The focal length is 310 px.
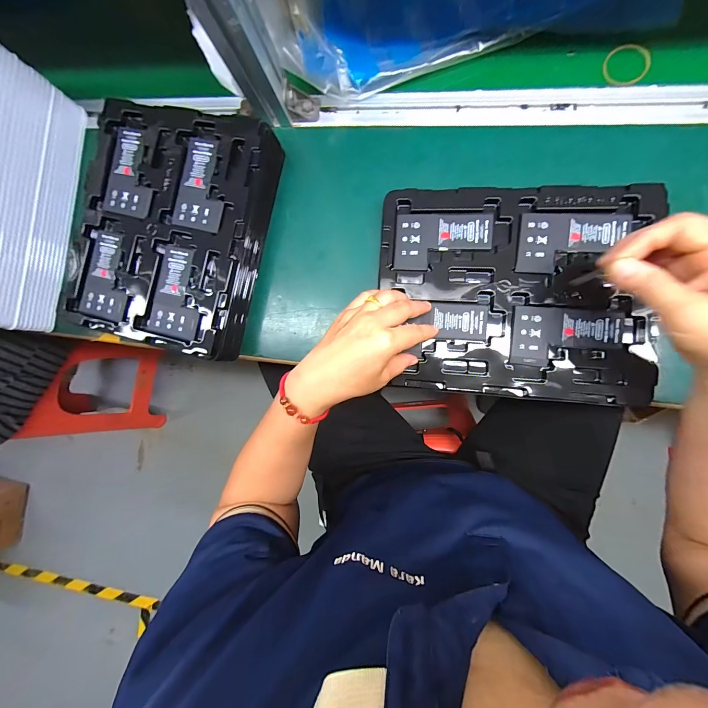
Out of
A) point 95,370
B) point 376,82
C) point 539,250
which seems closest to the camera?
point 539,250

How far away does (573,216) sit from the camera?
318 millimetres

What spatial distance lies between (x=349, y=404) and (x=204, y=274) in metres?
0.292

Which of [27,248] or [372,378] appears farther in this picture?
[27,248]

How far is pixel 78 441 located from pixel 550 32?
5.793 ft

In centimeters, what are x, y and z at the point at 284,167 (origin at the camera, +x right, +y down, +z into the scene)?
(-8.9, -24.1, 39.8)

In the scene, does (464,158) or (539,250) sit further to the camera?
(464,158)

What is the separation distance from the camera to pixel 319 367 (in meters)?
0.283

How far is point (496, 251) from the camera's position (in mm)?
331

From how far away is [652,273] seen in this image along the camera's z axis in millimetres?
223

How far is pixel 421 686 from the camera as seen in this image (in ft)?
0.495

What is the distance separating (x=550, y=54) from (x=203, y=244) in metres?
0.453

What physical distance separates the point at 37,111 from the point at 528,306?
637 millimetres

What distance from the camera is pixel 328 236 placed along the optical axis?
38.6 centimetres

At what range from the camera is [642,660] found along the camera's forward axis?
189mm

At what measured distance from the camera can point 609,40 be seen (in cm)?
33.2

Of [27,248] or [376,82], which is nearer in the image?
[376,82]

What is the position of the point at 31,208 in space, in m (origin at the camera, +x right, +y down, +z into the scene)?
(-0.419, -0.188, 0.400)

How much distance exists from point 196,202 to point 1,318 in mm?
296

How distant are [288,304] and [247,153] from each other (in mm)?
173

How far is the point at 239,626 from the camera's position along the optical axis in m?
0.184

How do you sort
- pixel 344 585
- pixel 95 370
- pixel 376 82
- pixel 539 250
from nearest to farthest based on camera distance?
pixel 344 585 → pixel 539 250 → pixel 376 82 → pixel 95 370

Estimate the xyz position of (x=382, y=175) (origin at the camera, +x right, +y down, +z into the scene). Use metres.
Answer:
(0.035, -0.220, 0.380)
